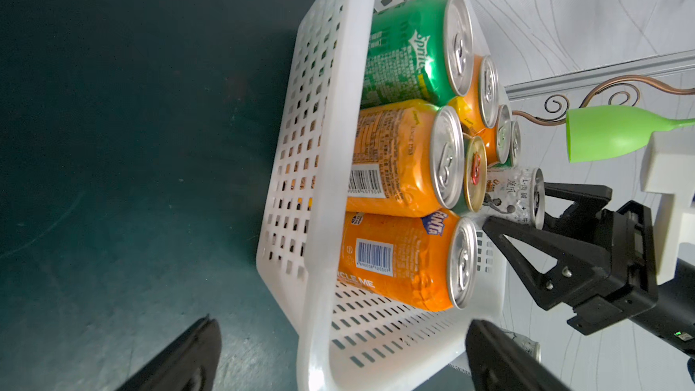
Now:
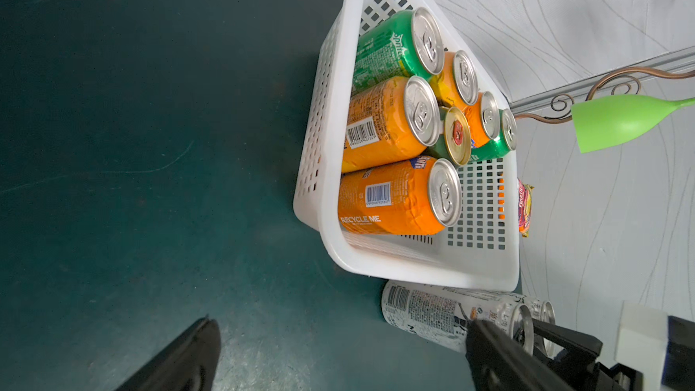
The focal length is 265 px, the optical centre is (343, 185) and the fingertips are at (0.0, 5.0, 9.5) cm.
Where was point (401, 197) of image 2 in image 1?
[409, 272]
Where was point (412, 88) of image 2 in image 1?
[439, 126]
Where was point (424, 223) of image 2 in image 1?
[435, 305]
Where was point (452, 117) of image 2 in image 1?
[472, 149]
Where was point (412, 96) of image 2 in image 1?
[438, 138]
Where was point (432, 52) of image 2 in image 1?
[461, 61]
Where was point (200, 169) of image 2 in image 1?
[101, 235]
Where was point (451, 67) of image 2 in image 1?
[476, 77]
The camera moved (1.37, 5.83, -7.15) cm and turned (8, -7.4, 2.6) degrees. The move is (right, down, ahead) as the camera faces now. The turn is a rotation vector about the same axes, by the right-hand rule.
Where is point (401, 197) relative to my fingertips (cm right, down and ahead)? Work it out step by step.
In image 1: (409, 272)
Lens distortion: small
With the camera's turn undone = (409, 272) rotated by (-8, 7.4, -2.6) degrees = (457, 316)
Disparity in y = 316 - 197 = 119 px
Pixels from centre = 316 - 185 = 131 px
Depth = (focal length · move down - pixels from centre · move ahead) / disparity = (265 · 5.83 - 131 · (-7.15)) / 119 = (1544.95 - (-936.65)) / 119 = 2481.6 / 119 = 20.9 cm
Right of the camera = (x - centre x) · depth / focal length = (401 - 343) · 20.9 / 265 = 4.6 cm
Down from the camera = (y - centre y) · depth / focal length = (197 - 185) · 20.9 / 265 = 0.9 cm
Offset = (right, down, depth) - fingertips = (4.6, 0.9, 20.9) - (0.0, 5.0, 9.5) = (4.6, -4.1, 11.4) cm
Is that point where the fingertips would close? no
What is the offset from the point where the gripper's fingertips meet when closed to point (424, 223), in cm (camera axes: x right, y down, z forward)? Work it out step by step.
In image 1: (435, 305)
Lens distortion: small
With the camera's turn undone = (435, 305) rotated by (-8, 7.4, -2.6) degrees = (492, 356)
Disparity in y = 356 - 223 = 133 px
Pixels from centre = 356 - 185 = 171 px
Depth = (focal length · move down - pixels from centre · move ahead) / disparity = (265 · 5.83 - 171 · (-7.15)) / 133 = (1544.95 - (-1222.65)) / 133 = 2767.6 / 133 = 20.8 cm
Right of the camera ≈ 6.4 cm
Down from the camera ≈ 2.7 cm
Offset = (right, down, depth) - fingertips = (6.4, 2.7, 20.8) - (0.0, 5.0, 9.5) = (6.4, -2.3, 11.3) cm
Is that point where the fingertips would close? no
